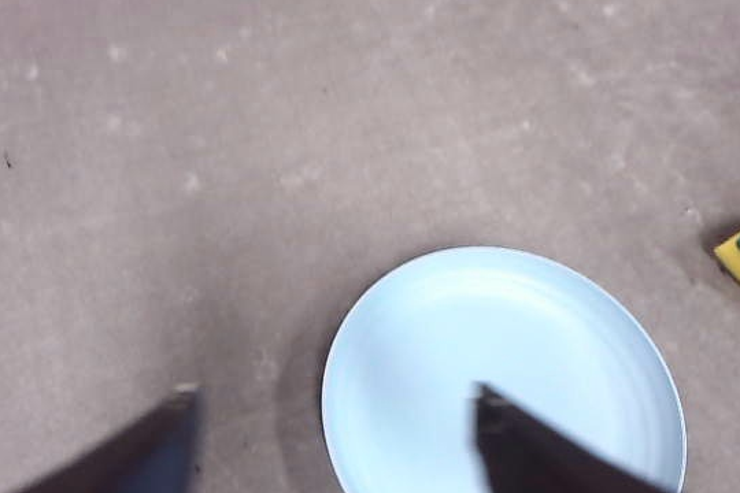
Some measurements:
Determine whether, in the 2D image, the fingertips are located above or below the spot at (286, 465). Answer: The fingertips appear above the spot at (286, 465) in the 2D image.
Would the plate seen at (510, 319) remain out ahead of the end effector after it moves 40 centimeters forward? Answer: no
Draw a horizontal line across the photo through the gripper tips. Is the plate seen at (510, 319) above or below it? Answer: In the photo, the plate seen at (510, 319) is above the gripper tips.
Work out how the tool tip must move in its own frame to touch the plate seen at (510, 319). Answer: It's 110 millimeters to the right, 90 millimeters down and 245 millimeters forward in the gripper's frame.
